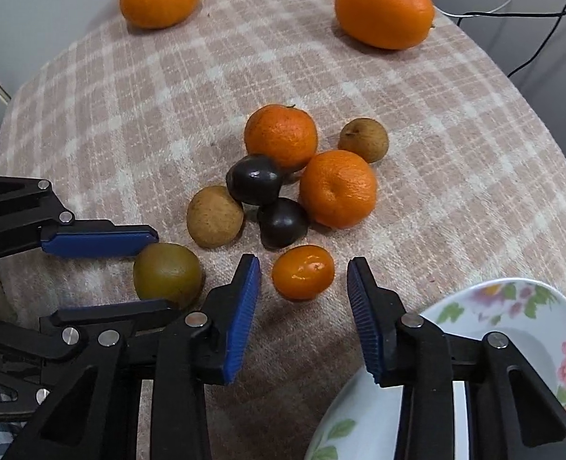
> Does the spot at (156, 121) sit beyond the 3.7 in mark from the camera? True or false?
true
> how far between the spot at (156, 121) and the white flowered plate at (514, 293)
Reply in plain English.
My estimate is 9.0 in.
> The spot at (320, 293) or the spot at (387, 126): which one is nearer the camera? Reply in plain English.
The nearer one is the spot at (320, 293).
> Measure how much further back the spot at (198, 291) is relative to the spot at (467, 308). Reply in plain English.
Depth difference is 0.9 in.
> Where along the depth axis is the white flowered plate at (514, 293), counting from the camera? Reply in plain English.
4.3 in or so.
> Estimate the camera's range to the small mandarin at (302, 271). Reply in plain English.
Depth: 5.0 in.
> distance from camera to the spot at (483, 173)? Reply in plain English.
Around 6.2 in.
